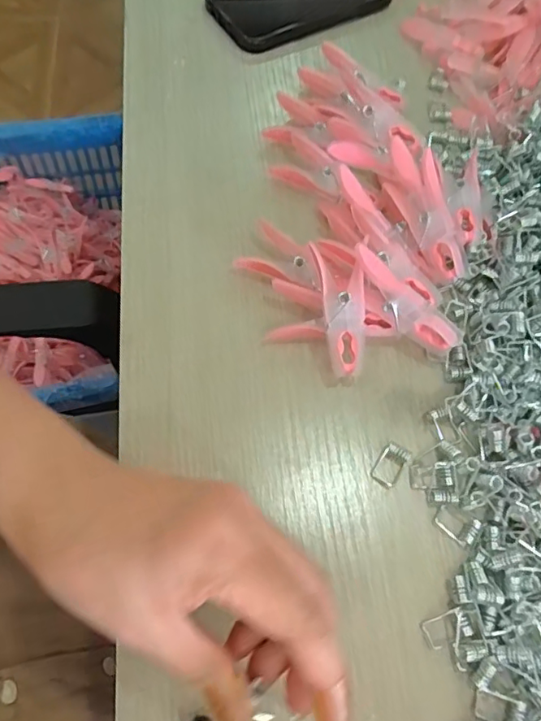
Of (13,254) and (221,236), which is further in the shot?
(13,254)

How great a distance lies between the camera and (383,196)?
0.367 metres

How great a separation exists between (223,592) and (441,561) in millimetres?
150

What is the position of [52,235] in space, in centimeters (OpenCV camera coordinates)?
(-31.7, -18.0, 75.7)

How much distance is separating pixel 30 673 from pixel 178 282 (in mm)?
240

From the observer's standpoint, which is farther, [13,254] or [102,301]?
[13,254]

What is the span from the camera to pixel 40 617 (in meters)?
0.297

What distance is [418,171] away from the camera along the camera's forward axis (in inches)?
13.82

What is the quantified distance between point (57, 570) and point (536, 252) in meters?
0.318

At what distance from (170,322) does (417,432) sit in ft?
0.516

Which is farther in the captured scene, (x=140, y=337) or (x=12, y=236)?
(x=12, y=236)

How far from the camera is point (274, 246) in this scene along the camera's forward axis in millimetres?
345

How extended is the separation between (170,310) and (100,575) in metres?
0.176

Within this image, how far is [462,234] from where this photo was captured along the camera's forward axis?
0.339 meters

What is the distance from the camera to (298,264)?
12.86 inches

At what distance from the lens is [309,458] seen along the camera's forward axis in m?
0.285

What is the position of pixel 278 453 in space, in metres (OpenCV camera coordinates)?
(0.004, 0.051, 0.283)

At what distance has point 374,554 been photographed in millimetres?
268

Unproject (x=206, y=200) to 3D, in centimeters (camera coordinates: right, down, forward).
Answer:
(-4.4, -10.7, 35.8)

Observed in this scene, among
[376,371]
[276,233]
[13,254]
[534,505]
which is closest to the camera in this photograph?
[534,505]

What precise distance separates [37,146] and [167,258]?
24.90 inches

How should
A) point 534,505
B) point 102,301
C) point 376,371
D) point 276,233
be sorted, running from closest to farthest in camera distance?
point 534,505 < point 376,371 < point 276,233 < point 102,301

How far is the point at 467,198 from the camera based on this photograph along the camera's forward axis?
13.78 inches
